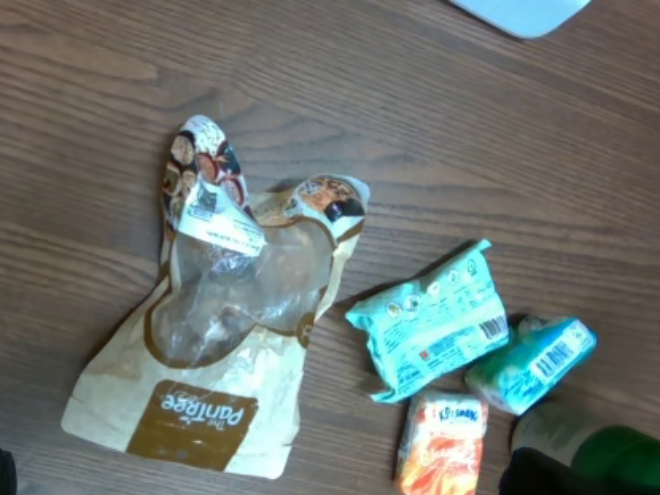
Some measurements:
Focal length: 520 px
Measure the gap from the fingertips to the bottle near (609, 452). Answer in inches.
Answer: 12.8 inches
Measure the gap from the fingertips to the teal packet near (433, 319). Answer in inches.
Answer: 11.2 inches
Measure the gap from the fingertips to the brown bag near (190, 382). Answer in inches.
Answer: 8.8 inches
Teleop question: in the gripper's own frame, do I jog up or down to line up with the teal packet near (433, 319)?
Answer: down
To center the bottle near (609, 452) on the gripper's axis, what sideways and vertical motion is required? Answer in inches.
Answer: right by 8.8 inches, down by 6.3 inches
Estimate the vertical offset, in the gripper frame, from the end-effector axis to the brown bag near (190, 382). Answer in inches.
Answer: down by 4.6 inches
